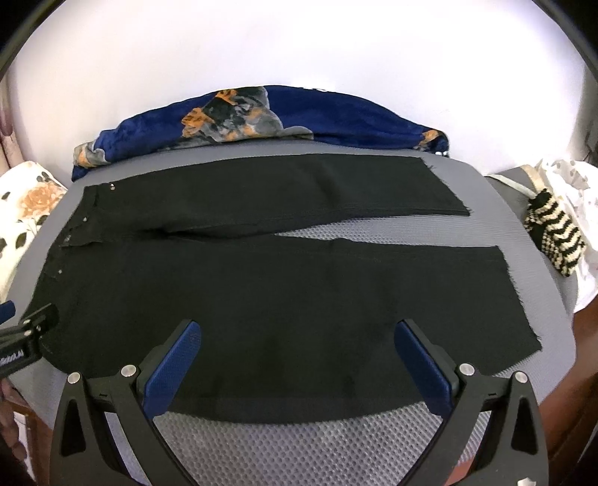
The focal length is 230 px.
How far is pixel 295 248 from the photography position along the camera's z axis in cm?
26.1

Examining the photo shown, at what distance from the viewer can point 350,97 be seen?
0.417m

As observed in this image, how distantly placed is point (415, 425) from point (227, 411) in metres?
0.166

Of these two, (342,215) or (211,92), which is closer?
(342,215)

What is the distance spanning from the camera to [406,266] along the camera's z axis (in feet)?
0.832

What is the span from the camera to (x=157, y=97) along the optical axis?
0.406 m

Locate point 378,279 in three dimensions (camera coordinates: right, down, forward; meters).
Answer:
(0.087, 0.029, 0.240)

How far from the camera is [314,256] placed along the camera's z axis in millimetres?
254

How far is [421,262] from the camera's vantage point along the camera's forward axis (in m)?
0.259

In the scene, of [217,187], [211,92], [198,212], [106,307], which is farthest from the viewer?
[211,92]

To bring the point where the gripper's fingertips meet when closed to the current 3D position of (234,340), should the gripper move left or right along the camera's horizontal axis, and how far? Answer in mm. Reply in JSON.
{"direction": "left", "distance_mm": 59}

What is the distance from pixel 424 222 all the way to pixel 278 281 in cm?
24.3

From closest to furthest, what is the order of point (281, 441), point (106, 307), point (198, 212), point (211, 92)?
point (281, 441) < point (106, 307) < point (198, 212) < point (211, 92)

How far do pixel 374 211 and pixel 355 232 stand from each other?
55mm

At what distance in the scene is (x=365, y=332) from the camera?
0.664 feet

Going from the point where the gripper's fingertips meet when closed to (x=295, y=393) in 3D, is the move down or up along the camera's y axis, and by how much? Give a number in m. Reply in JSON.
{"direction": "down", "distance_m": 0.080}

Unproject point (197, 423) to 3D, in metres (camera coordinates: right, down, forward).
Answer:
(-0.087, 0.148, 0.146)

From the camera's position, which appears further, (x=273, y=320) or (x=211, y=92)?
(x=211, y=92)

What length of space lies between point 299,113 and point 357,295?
375mm

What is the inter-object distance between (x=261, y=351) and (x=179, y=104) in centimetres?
50.9

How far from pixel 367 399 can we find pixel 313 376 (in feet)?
0.174

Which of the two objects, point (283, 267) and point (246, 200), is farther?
point (246, 200)

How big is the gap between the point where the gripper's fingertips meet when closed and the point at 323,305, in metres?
0.094

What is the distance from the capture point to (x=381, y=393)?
16.6 cm

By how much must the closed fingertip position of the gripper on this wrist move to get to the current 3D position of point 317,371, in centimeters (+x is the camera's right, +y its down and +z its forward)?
(1.5, 6.5, 5.0)

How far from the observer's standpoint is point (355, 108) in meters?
0.416

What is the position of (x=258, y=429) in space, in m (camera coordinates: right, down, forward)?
(-0.033, 0.145, 0.148)
